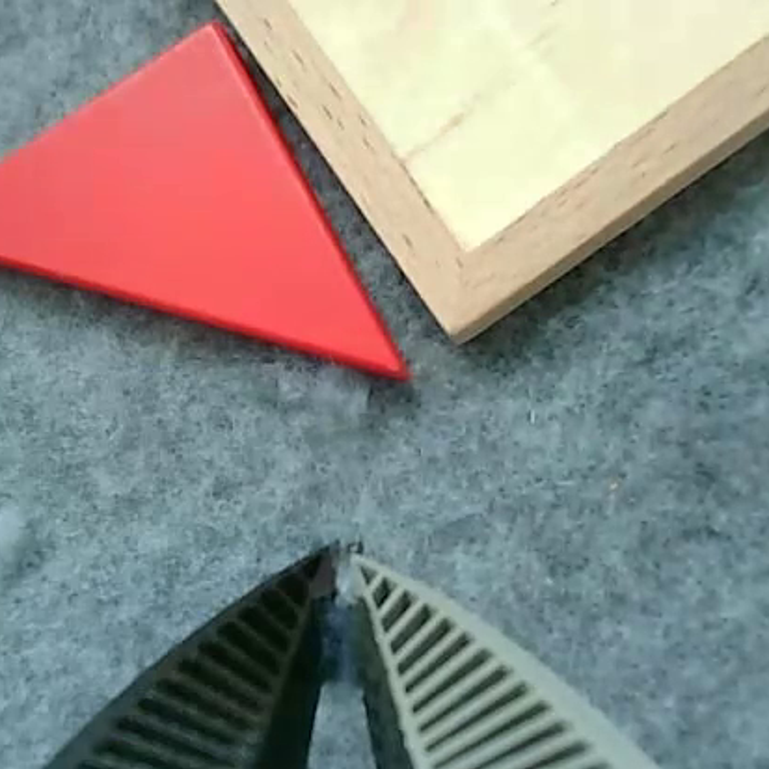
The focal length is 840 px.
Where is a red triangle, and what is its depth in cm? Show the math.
Pixel: (164, 200)
Edge pixels: (154, 307), (230, 42)
Size in the image = sqrt((230 - 154)^2 + (307 - 42)^2) = 276 px
Real size: about 4.6 cm
Depth = focal length * real size / size in the image = 840 * 4.6 / 276 = 14.0 cm
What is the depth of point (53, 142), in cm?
14.6
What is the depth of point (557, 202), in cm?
12.6
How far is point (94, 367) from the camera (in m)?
0.15
